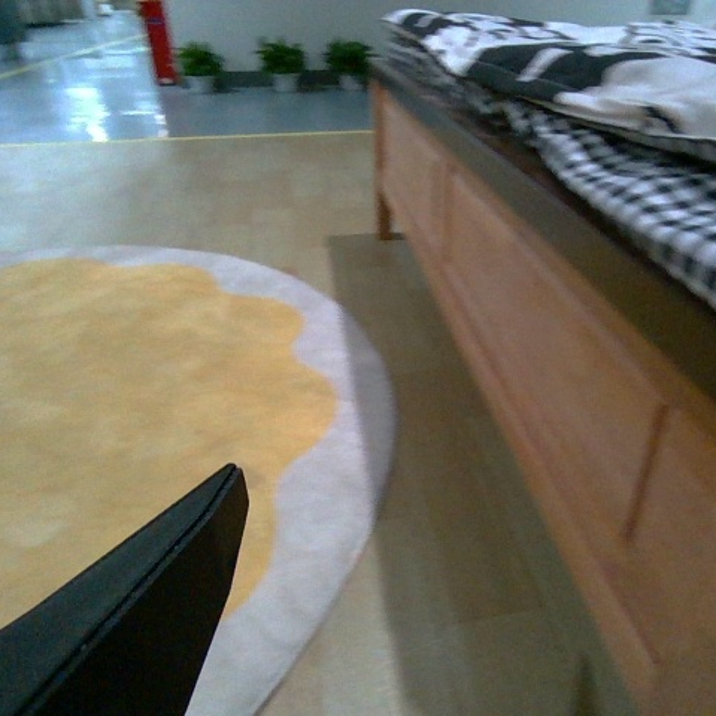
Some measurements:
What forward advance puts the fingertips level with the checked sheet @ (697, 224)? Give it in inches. 8.5 inches
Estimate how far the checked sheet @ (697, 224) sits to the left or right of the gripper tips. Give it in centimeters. 12.7 centimeters to the right
